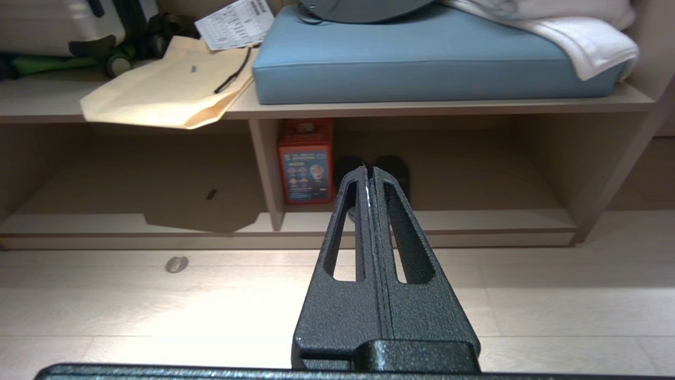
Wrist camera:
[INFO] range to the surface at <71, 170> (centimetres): 112.5
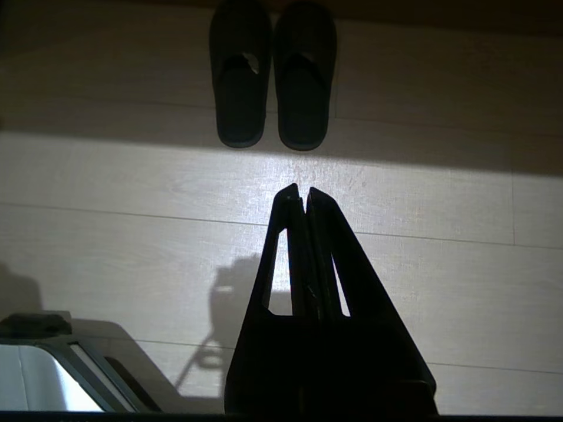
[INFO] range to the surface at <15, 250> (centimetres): 59.8
